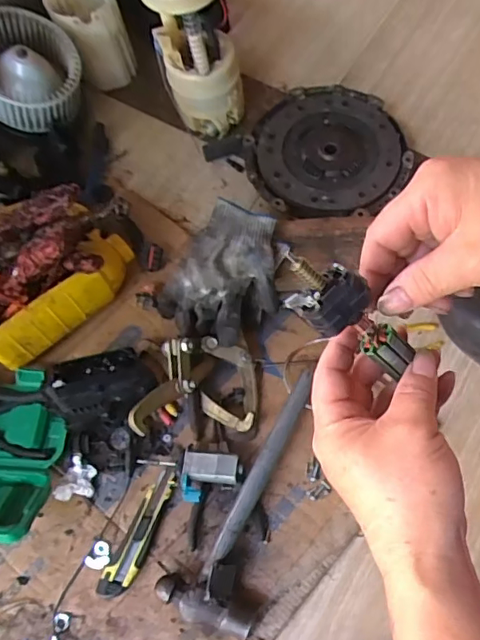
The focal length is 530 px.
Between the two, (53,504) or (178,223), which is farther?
(178,223)

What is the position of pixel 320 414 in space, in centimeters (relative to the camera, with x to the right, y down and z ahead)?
(4.5, 5.3, 28.6)

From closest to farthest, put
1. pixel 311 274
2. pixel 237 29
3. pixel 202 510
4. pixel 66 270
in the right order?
pixel 311 274
pixel 202 510
pixel 66 270
pixel 237 29

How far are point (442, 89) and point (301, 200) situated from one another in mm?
357

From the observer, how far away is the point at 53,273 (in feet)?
2.406

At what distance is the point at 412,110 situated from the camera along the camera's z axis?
0.912m

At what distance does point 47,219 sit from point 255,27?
21.80 inches

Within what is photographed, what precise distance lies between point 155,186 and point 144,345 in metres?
0.290

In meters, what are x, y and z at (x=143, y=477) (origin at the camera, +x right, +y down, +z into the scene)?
(-0.121, 0.206, 0.688)

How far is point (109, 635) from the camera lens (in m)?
0.616

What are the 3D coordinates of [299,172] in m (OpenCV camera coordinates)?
(0.095, -0.216, 0.832)

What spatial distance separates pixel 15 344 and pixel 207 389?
24.0 centimetres

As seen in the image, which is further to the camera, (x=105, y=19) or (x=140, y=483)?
(x=105, y=19)

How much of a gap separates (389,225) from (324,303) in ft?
0.200

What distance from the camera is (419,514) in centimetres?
23.2

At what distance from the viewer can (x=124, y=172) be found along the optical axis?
36.74 inches

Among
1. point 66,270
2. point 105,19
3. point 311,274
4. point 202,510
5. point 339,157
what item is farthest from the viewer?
point 105,19

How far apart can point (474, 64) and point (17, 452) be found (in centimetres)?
95.1

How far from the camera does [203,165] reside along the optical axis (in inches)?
35.77

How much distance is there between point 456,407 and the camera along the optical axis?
0.671m

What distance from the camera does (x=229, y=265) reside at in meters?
0.725

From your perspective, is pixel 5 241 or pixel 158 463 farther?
pixel 5 241

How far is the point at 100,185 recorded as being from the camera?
2.977ft
